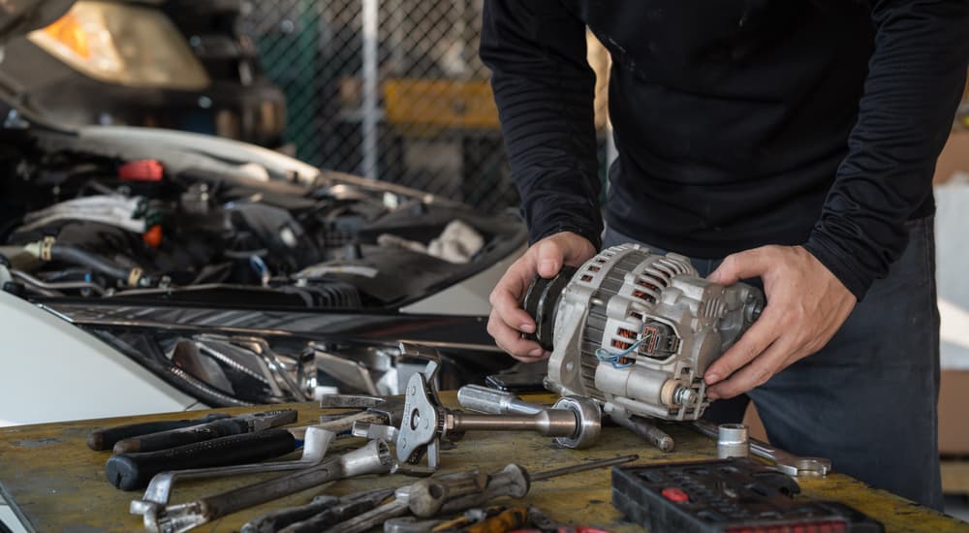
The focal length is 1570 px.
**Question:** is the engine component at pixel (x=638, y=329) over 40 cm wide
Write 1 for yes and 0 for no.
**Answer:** 0

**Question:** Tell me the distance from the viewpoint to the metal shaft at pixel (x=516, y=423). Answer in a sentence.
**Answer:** It's 146 cm away.

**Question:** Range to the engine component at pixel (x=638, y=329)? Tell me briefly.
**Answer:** Roughly 145 cm.

